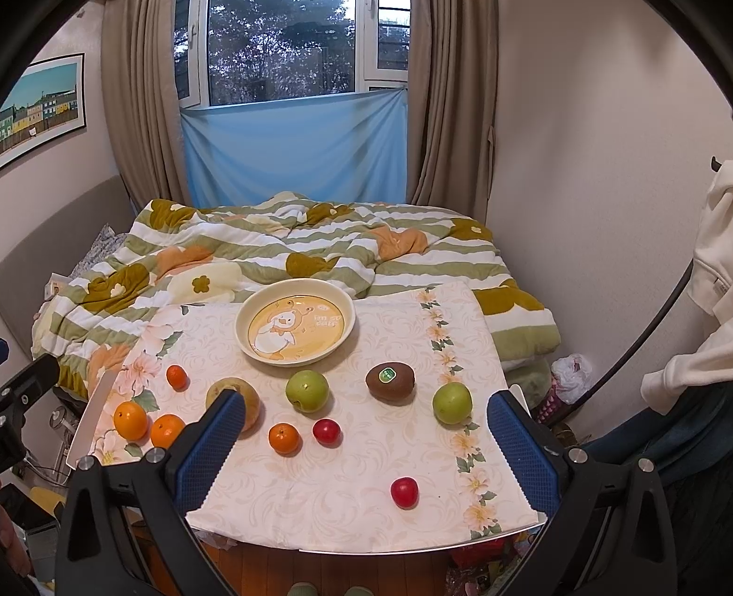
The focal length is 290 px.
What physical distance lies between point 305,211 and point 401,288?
69.6 cm

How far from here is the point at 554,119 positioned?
0.72 metres

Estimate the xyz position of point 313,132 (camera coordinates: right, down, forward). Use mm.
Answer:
(-292, -921, 1395)

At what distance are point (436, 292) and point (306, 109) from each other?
1.35 meters

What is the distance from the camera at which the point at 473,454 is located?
30.0 centimetres

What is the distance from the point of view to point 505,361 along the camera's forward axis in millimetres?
611

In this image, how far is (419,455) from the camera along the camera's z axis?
0.31 m

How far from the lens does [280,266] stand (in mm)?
903

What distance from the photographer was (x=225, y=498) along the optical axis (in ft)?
0.81

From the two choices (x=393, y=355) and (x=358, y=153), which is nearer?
(x=393, y=355)

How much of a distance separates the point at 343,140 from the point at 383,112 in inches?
10.87

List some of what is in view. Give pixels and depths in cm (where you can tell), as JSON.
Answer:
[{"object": "white garment", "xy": [711, 282]}, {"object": "cream duck-print bowl", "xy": [296, 320], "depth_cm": 48.2}, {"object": "kiwi", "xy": [390, 380], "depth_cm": 35.1}, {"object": "plastic bag", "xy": [571, 371], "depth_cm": 68.7}, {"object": "floral-cloth table", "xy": [346, 503], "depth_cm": 25.7}]

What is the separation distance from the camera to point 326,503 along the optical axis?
256 millimetres

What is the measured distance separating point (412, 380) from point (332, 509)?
191 mm

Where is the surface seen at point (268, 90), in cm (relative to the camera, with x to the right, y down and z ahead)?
(-53.4, -115.6, 122.2)

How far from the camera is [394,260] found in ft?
3.32

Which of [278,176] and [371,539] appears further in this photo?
[278,176]

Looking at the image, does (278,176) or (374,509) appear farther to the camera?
(278,176)
